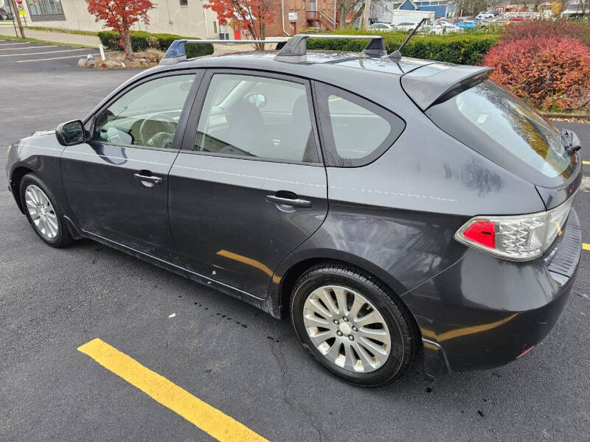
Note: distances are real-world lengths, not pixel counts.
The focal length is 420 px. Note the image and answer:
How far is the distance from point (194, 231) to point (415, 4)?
7818 cm

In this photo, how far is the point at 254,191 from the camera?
2277 millimetres

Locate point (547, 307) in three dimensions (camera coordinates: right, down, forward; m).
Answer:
(1.10, 0.38, 1.81)

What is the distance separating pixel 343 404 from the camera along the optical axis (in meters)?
2.21

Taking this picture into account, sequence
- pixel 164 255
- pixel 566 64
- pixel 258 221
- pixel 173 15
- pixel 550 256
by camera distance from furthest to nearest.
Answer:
1. pixel 173 15
2. pixel 566 64
3. pixel 164 255
4. pixel 258 221
5. pixel 550 256

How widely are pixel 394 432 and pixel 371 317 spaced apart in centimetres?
56

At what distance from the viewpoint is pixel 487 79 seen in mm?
2559

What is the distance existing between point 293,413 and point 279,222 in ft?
3.27

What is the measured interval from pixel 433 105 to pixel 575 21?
12.1 meters

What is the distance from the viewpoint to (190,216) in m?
2.61

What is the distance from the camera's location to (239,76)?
8.18ft

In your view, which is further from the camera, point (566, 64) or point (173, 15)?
point (173, 15)

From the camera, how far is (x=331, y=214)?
2059mm

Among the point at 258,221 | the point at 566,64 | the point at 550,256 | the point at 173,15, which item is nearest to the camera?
the point at 550,256

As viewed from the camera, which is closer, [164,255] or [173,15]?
[164,255]

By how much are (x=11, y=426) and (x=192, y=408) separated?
2.93 ft

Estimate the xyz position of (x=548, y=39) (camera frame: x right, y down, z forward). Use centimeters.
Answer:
(563, -404, 927)

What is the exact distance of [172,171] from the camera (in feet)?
8.59

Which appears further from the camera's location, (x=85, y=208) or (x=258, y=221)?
(x=85, y=208)

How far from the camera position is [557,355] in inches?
97.7

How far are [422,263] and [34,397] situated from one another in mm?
2175

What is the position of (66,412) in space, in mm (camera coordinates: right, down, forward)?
(-1194, 1005, 2182)

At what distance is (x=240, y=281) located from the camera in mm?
2613
